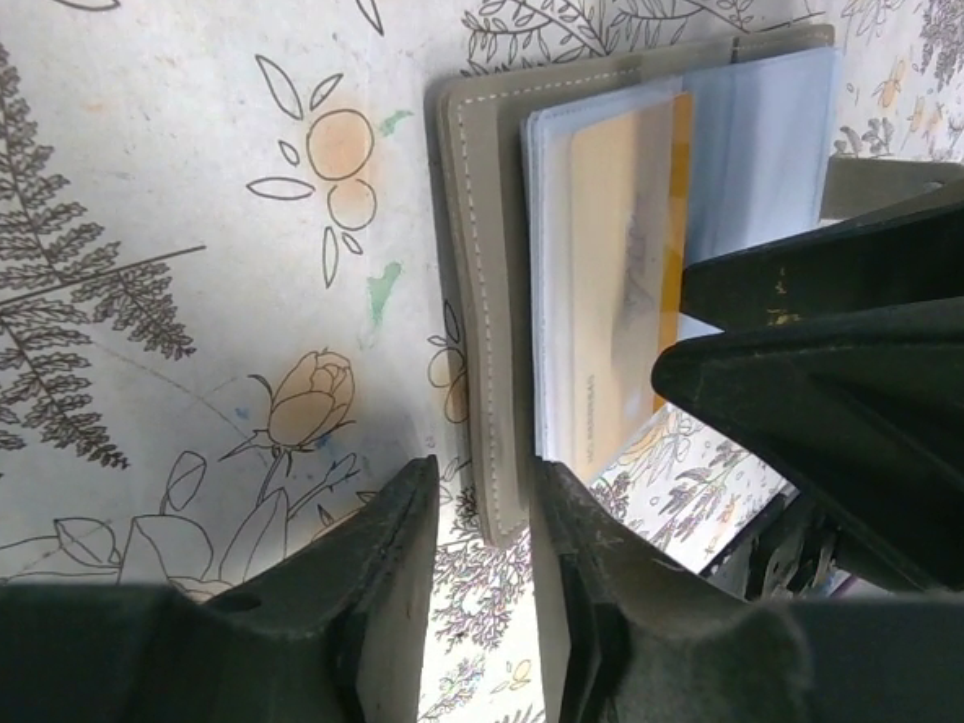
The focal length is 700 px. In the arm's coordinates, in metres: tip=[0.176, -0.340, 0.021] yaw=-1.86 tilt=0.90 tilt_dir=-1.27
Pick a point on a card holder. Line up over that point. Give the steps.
Card holder: pixel (486, 105)
Where the gripper would land: (449, 457)
Error right in the image ≈ 0.006 m
Error up in the image ≈ 0.073 m
Image right, in the arm's axes = (cos(yaw), sin(yaw)) = (cos(-1.86), sin(-1.86)) = (-0.285, -0.958)
Image up, in the arm's axes = (-sin(yaw), cos(yaw)) = (0.958, -0.285)
Move = error right × image right + error up × image up = 0.006 × (-0.285, -0.958) + 0.073 × (0.958, -0.285) = (0.068, -0.027) m
New position = tip + move = (0.176, -0.340) + (0.068, -0.027) = (0.244, -0.367) m
Length of the move = √(0.068² + (-0.027)²) = 0.073 m
Lined up already (within 0.02 m)? 0.073 ≥ 0.02, so no
